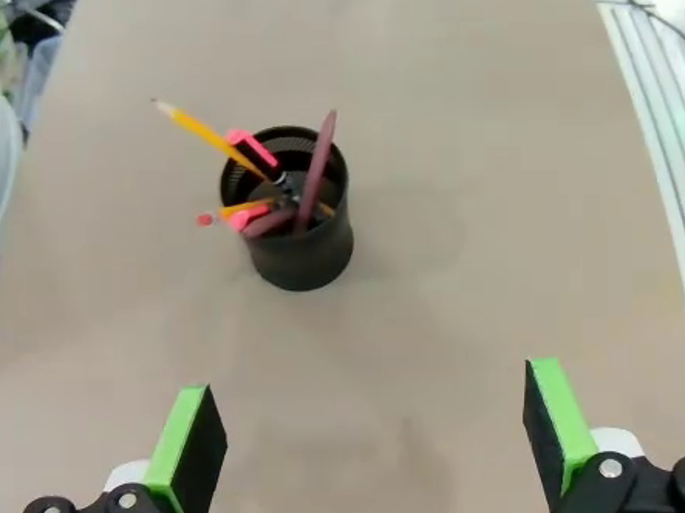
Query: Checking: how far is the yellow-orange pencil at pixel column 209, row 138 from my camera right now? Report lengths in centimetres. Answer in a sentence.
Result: In camera coordinates, the yellow-orange pencil at pixel column 209, row 138 has a depth of 34.5 centimetres.
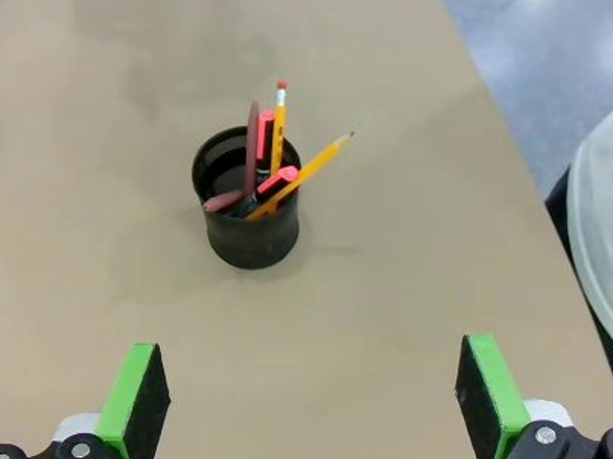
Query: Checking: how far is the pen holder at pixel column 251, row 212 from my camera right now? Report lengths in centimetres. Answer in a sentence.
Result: In camera coordinates, the pen holder at pixel column 251, row 212 has a depth of 42.9 centimetres.
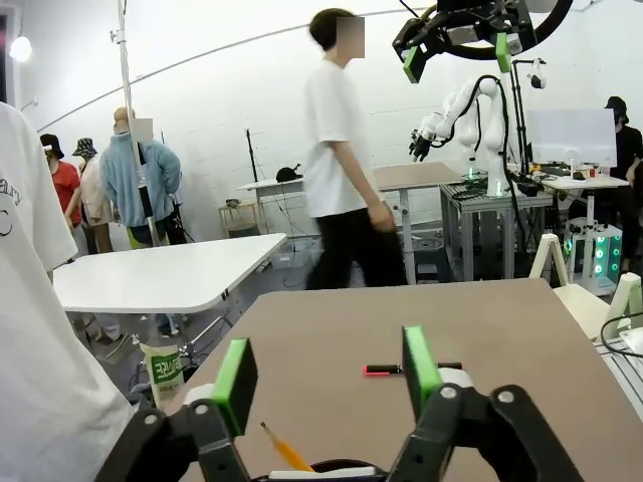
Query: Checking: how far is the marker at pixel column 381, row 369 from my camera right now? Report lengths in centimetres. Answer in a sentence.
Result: In camera coordinates, the marker at pixel column 381, row 369 has a depth of 47.1 centimetres.
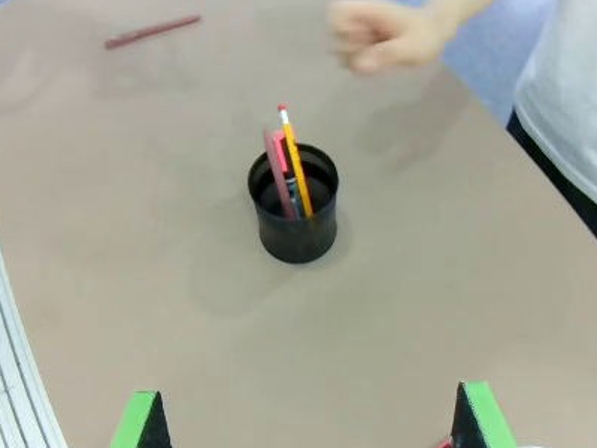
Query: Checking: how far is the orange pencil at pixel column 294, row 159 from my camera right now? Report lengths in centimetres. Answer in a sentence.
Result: In camera coordinates, the orange pencil at pixel column 294, row 159 has a depth of 49.2 centimetres.
